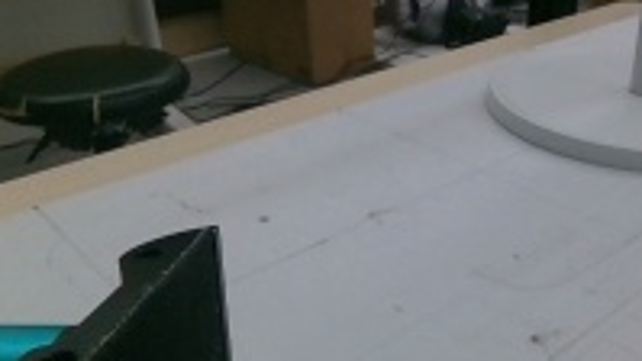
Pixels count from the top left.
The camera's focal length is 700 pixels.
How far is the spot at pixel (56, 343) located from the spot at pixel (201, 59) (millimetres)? 2817
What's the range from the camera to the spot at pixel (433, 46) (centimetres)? 268.5
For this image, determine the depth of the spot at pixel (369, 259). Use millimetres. 323
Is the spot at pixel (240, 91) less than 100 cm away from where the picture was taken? no
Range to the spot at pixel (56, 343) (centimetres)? 7.3
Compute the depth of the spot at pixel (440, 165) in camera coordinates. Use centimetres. 40.4
